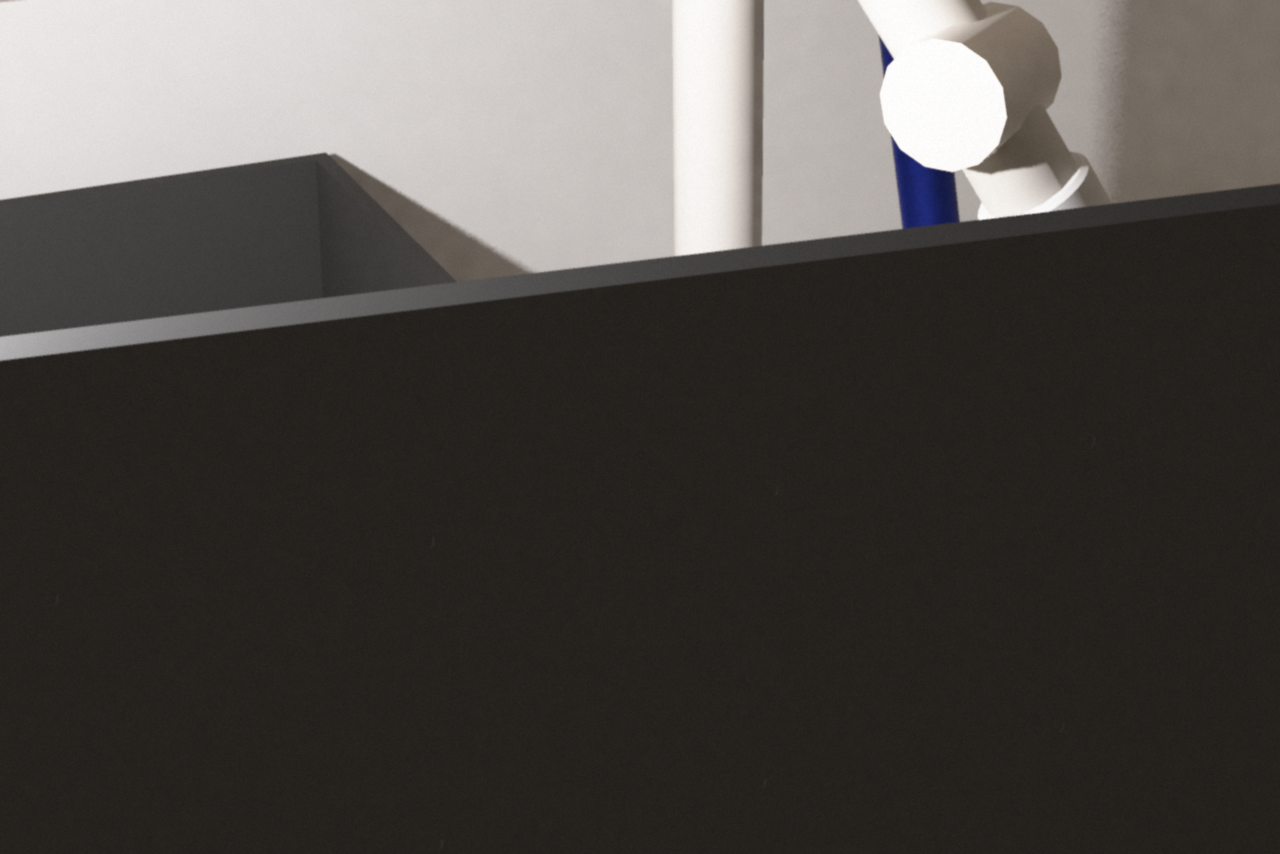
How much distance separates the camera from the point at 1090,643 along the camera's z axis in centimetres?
107.6

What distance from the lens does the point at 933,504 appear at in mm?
1015

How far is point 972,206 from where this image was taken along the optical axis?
7.210 ft

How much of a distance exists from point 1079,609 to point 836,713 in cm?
11.7

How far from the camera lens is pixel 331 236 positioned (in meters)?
1.931

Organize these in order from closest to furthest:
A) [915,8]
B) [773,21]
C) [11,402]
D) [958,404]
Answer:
[11,402], [958,404], [915,8], [773,21]

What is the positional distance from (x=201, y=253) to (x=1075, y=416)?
105.3 cm

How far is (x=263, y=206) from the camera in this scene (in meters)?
1.929

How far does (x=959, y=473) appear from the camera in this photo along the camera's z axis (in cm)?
101.2

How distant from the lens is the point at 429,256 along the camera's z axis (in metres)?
1.761

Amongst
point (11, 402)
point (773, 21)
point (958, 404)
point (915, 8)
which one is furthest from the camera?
point (773, 21)

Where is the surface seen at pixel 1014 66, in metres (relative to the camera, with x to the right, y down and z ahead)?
(0.199, -0.192, 1.305)

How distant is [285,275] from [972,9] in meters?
0.792

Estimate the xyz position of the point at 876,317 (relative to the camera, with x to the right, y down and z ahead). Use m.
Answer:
(0.093, -0.043, 0.966)

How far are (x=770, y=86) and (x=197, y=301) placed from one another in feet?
1.696

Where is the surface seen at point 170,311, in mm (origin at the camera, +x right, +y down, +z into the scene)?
(-369, -91, 1932)

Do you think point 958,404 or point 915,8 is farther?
point 915,8

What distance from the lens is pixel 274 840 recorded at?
0.981m

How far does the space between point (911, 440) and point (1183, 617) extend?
177 mm

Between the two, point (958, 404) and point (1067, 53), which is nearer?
point (958, 404)

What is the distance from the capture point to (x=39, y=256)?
1866 mm

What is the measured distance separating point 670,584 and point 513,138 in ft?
3.556
